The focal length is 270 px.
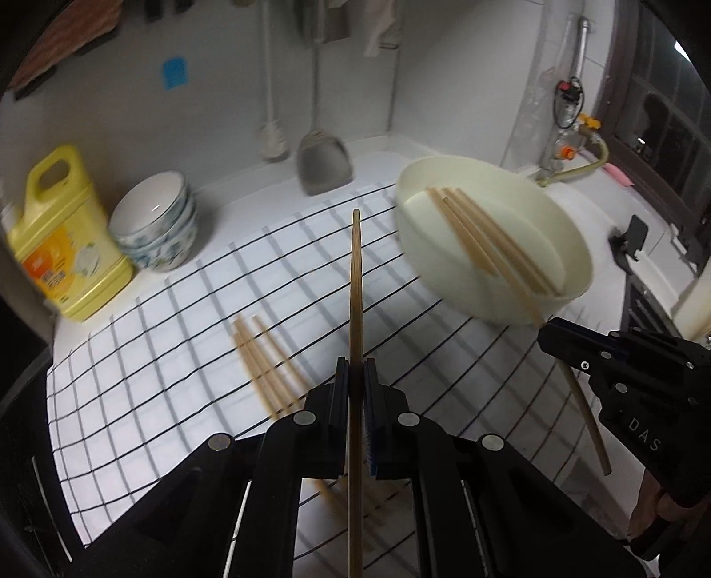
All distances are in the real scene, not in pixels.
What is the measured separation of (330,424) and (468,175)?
17.61 inches

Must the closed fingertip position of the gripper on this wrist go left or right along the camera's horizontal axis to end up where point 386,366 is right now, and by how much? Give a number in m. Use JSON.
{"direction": "right", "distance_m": 0.030}

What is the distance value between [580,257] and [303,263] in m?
0.38

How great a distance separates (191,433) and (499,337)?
1.087 ft

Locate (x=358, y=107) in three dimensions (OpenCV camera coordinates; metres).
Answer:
(0.007, -0.366, 0.434)

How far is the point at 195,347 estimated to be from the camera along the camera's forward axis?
0.797 feet

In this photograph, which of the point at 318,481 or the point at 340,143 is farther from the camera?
the point at 340,143

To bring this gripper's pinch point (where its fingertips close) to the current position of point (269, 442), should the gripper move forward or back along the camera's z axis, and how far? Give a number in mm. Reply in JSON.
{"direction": "back", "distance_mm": 67}

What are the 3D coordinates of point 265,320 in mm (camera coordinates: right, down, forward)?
(-92, 24, 270)

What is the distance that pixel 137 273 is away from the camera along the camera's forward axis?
297 mm

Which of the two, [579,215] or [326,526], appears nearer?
[326,526]

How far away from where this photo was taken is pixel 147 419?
0.623 feet

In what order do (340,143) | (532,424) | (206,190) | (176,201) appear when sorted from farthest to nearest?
(340,143) > (206,190) > (176,201) > (532,424)

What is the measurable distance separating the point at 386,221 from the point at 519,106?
0.976 ft

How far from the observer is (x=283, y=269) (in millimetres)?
310

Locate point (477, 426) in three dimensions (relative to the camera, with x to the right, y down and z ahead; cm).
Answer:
(11.3, 12.0, 21.4)

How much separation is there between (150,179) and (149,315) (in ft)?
0.60

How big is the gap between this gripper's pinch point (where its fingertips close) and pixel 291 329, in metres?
0.15

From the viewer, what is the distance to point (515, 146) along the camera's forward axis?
1.212ft

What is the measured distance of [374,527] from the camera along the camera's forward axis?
0.523ft

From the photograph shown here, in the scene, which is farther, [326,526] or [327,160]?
[327,160]

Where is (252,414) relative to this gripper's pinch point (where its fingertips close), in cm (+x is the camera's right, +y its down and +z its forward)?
(-9.0, 6.8, 8.0)

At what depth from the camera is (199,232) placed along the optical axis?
35.1 cm

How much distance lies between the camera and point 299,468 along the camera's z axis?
2.32 inches

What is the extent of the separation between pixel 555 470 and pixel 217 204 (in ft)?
1.88

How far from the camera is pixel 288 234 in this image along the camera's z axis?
1.091 ft

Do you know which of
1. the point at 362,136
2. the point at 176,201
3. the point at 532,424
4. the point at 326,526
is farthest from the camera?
the point at 362,136
